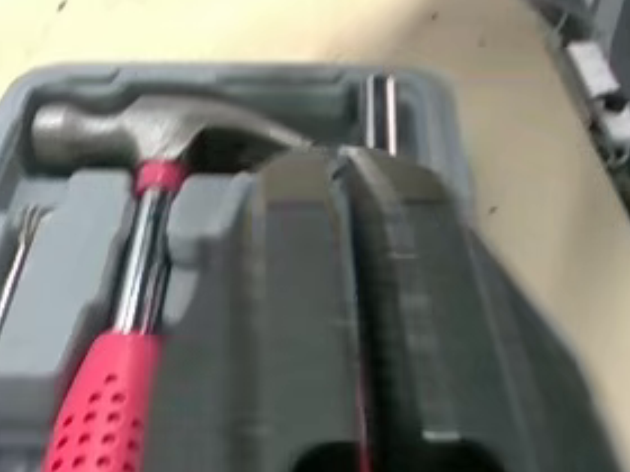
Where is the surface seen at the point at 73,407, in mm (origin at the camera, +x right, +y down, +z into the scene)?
(-46, 33, 165)

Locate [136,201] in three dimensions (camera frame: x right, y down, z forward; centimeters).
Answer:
(-4.3, -0.8, 20.7)

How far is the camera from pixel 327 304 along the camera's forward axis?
0.067 metres

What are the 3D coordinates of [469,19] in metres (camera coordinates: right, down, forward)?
(0.056, -0.079, 0.319)

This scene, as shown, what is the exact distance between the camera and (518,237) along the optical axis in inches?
9.44

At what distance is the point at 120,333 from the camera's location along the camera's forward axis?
17.6cm

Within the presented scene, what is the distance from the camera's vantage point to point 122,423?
161mm

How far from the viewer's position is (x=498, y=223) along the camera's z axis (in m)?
0.245

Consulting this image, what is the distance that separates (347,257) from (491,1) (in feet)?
0.914

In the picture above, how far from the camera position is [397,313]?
0.219ft

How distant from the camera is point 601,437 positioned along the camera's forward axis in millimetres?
66

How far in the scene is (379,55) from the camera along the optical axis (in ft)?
1.000

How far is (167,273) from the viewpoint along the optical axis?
0.195 metres

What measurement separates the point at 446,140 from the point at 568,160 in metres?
0.065
